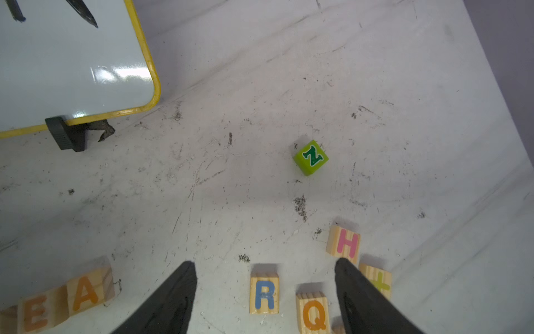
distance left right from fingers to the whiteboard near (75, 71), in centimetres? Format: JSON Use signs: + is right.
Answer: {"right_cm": -18.4}
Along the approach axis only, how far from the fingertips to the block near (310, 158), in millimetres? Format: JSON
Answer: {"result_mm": 138}
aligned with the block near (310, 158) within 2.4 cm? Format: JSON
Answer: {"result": false}
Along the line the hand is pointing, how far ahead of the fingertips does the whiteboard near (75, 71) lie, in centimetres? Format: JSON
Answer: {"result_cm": 13.4}
